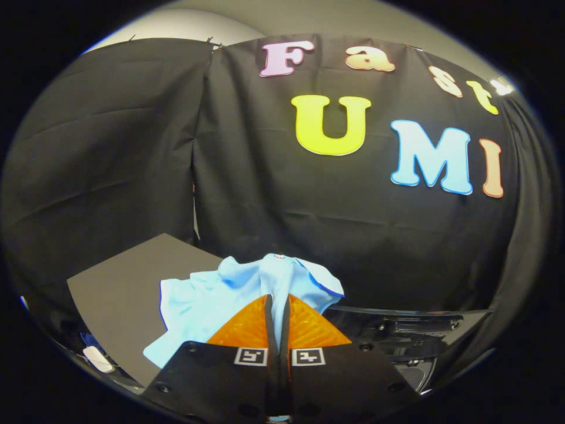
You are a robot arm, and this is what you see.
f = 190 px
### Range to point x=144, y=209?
Approximately 28.1 inches.

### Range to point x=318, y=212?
Approximately 31.1 inches.

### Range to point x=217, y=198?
Approximately 36.4 inches.

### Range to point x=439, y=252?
Approximately 22.7 inches.

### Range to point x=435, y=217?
Approximately 22.3 inches.

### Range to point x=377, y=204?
Approximately 26.5 inches.

